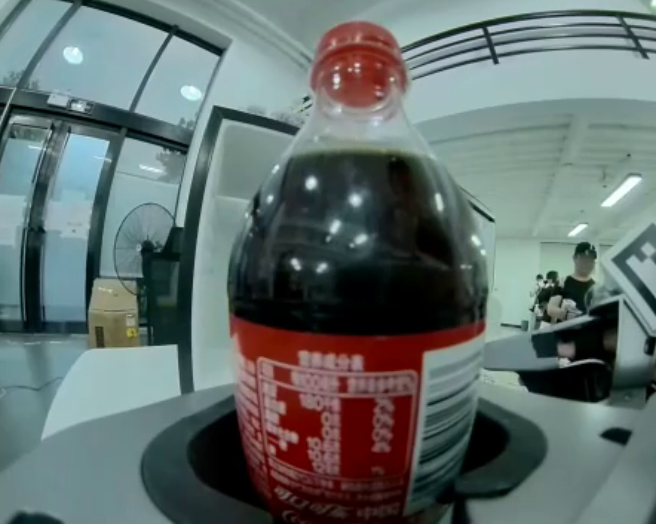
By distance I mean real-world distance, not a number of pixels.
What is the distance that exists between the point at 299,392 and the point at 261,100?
4.268 m

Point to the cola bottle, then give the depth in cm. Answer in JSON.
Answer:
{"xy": [356, 284], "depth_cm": 5.0}

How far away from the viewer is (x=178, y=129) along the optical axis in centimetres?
261.2

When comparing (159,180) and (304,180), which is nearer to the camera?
(304,180)

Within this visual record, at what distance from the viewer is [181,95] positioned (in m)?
2.564

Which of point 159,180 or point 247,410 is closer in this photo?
point 247,410

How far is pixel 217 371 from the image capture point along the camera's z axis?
33.4 cm

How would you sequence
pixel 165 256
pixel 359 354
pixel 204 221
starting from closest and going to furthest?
pixel 359 354 → pixel 204 221 → pixel 165 256

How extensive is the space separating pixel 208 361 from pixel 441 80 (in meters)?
2.748

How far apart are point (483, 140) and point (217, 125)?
9.400 feet

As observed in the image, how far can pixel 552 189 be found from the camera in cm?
244.8

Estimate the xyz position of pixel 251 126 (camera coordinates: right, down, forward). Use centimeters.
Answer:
(-13.0, -22.5, 34.1)

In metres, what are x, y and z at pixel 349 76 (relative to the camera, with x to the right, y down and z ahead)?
(0.006, -0.070, 0.071)

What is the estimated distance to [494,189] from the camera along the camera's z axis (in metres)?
3.014

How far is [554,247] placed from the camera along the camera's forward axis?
12.430 ft

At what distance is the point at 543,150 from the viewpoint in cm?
183.3

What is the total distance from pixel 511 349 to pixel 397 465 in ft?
0.545

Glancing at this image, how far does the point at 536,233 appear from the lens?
397.5 centimetres
